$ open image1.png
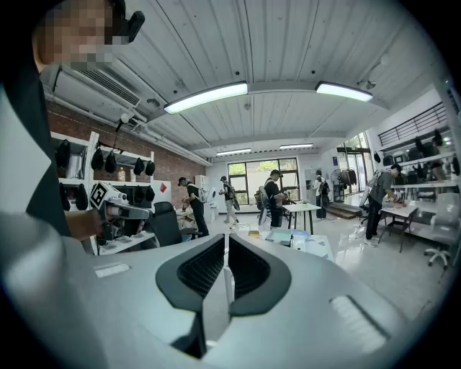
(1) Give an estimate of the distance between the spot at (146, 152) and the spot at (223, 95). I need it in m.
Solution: Looks like 2.16 metres.
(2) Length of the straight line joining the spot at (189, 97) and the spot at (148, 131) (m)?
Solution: Somewhere around 1.26 metres.
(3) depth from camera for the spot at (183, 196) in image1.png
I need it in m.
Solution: Approximately 3.61 metres.
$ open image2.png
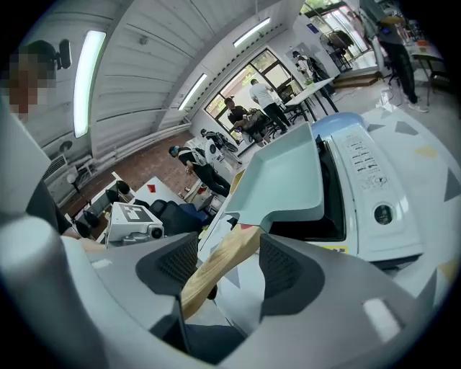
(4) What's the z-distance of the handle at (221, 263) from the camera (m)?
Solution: It's 0.09 metres away.
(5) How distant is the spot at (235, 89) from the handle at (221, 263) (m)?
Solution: ~4.72 metres
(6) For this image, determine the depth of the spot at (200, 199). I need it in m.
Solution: 2.49 metres or so.
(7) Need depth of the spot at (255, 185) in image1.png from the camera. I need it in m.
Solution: Looks like 4.89 metres.
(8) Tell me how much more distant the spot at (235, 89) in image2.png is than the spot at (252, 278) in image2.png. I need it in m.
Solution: By about 3.10 metres.
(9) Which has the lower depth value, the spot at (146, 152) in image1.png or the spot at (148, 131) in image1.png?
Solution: The spot at (148, 131) in image1.png, by the look of it.
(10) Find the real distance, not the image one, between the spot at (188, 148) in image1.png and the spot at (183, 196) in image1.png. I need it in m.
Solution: Estimated: 1.70 metres.
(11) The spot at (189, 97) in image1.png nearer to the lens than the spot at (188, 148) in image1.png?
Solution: yes
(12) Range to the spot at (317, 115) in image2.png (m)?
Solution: I'd say 1.89 metres.
